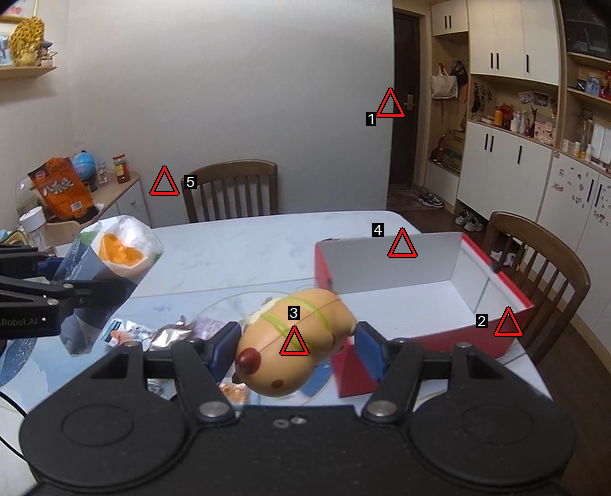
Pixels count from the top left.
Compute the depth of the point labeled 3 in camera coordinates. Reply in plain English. I'd estimate 12.5 cm.
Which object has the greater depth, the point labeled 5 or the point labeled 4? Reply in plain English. The point labeled 5 is further away.
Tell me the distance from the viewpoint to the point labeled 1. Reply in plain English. Somewhere near 121.8 cm.
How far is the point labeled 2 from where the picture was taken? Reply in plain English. It's about 29.0 cm away.
